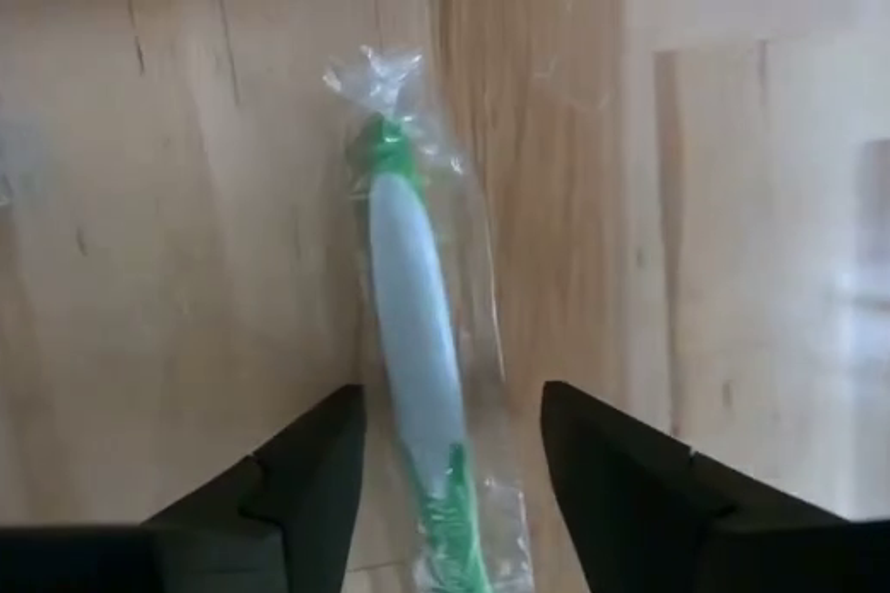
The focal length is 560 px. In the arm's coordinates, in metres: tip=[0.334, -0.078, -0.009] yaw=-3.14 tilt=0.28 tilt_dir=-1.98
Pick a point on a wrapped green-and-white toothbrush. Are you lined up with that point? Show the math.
Wrapped green-and-white toothbrush: at (417, 369)
Spot straight below the gripper: (461, 402)
Error right in the image: about -0.009 m
Error up in the image: about 0.008 m
Image right, in the arm's axes = (cos(yaw), sin(yaw)) = (cos(-3.14), sin(-3.14)) = (-1.000, -0.002)
Image up, in the arm's axes = (-sin(yaw), cos(yaw)) = (0.002, -1.000)
Move = error right * image right + error up * image up = -0.009 * (-1.000, -0.002) + 0.008 * (0.002, -1.000) = (0.009, -0.008) m
Goal = tip + move = (0.334, -0.078) + (0.009, -0.008) = (0.343, -0.086) m
Length of the move = sqrt(0.009^2 + (-0.008)^2) = 0.012 m
Lined up (within 0.02 m)? 0.012 < 0.02, so yes
